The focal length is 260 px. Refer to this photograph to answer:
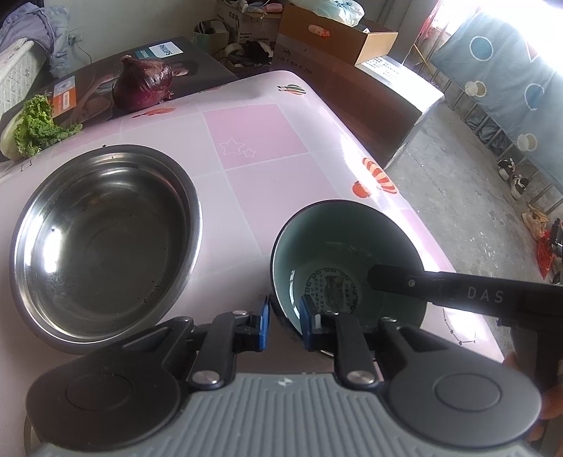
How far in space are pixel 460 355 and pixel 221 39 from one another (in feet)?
5.060

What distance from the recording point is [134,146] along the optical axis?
0.609 ft

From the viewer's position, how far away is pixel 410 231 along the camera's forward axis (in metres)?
0.266

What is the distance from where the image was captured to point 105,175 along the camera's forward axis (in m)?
0.183

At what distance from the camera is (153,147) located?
0.247 m

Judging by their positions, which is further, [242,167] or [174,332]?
[242,167]

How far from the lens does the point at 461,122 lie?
5.294ft

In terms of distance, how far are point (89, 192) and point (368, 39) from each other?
30.70 inches

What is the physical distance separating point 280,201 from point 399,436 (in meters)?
0.224

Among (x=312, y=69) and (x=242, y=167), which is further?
(x=312, y=69)

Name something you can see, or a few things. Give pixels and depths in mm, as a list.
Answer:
- red onion [143, 83]: 295 mm
- large steel bowl [106, 225]: 189 mm
- ceramic bowl [347, 253]: 196 mm

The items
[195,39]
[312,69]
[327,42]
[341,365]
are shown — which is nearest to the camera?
[341,365]

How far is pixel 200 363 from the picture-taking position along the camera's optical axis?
0.215 feet

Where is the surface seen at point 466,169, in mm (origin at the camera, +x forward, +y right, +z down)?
(1267, 1101, -425)

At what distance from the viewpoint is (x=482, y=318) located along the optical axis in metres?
0.239

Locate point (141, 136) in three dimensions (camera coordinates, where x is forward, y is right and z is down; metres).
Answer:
(0.250, -0.161, -0.117)

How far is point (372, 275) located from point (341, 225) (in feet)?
0.144

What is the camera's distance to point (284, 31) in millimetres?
674
